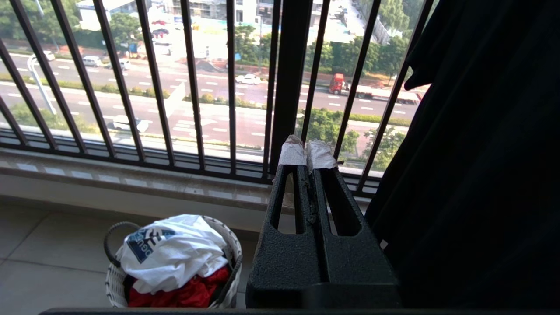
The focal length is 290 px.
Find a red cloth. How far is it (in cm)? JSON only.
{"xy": [193, 295], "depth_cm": 75.5}
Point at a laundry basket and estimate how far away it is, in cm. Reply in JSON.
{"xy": [224, 302], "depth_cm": 79.7}
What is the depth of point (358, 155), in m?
1.093
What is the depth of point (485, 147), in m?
0.403
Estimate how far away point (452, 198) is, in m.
0.456
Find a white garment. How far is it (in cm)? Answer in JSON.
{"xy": [172, 250], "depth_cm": 76.6}
